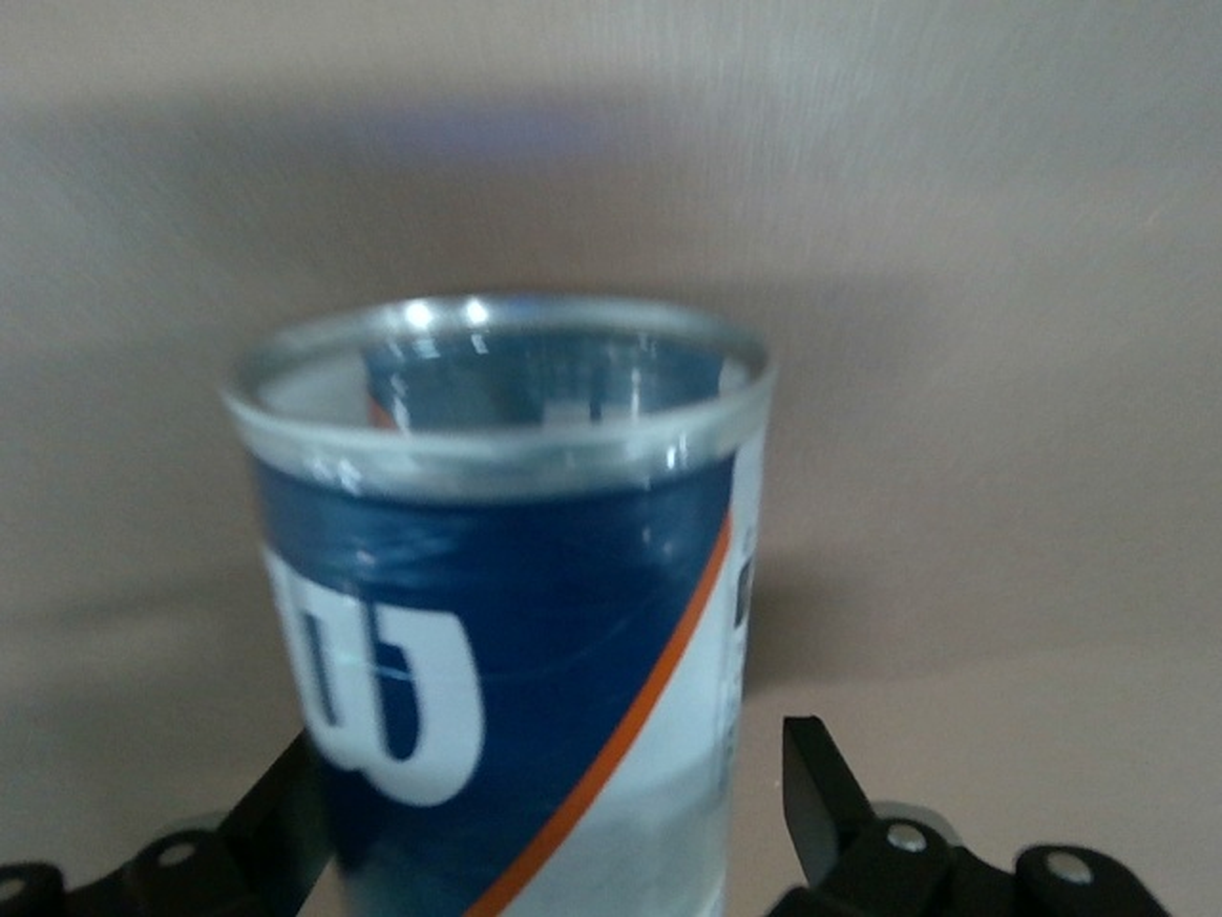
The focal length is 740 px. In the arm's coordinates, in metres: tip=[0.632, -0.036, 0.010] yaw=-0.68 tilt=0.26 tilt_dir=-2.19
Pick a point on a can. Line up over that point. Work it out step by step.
Can: at (516, 574)
Spot straight below the gripper: (569, 687)
Error right in the image ≈ -0.003 m
Error up in the image ≈ 0.067 m
Image right, in the arm's axes = (cos(yaw), sin(yaw)) = (cos(-0.68), sin(-0.68)) = (0.778, -0.629)
Image up, in the arm's axes = (-sin(yaw), cos(yaw)) = (0.629, 0.778)
Move = error right * image right + error up * image up = -0.003 * (0.778, -0.629) + 0.067 * (0.629, 0.778) = (0.040, 0.054) m
Goal = tip + move = (0.632, -0.036) + (0.040, 0.054) = (0.672, 0.018) m
Length of the move = sqrt(0.040^2 + 0.054^2) = 0.067 m
Lined up before the move (within 0.02 m)? 0.067 >= 0.02, so no
